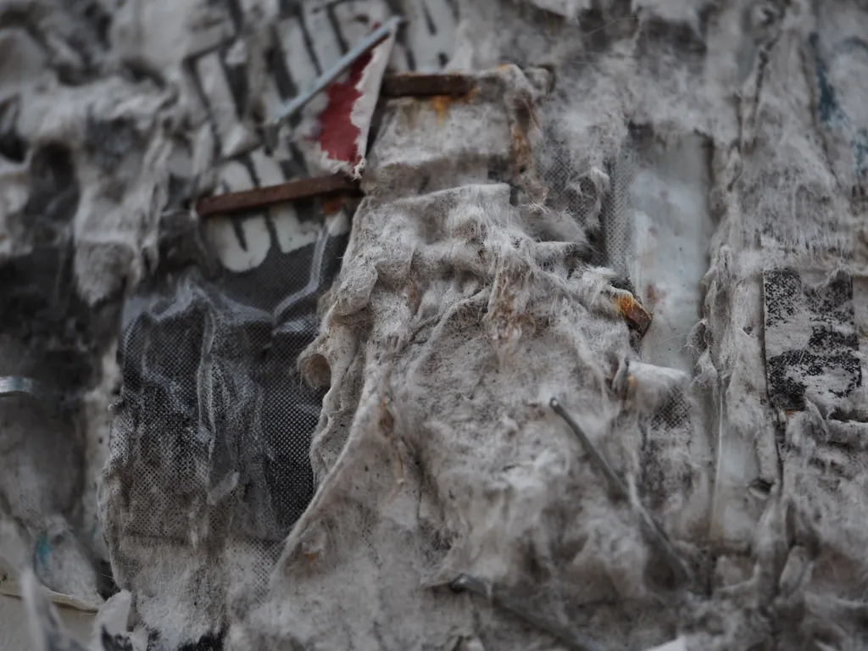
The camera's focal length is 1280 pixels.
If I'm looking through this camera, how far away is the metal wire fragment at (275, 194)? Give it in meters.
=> 0.091 meters
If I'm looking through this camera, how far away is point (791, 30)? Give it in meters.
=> 0.092 meters
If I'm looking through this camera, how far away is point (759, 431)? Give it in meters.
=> 0.077 meters
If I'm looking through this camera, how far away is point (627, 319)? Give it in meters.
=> 0.081 meters
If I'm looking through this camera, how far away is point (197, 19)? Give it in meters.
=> 0.098 meters
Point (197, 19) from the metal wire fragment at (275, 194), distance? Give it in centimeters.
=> 1.8 centimeters
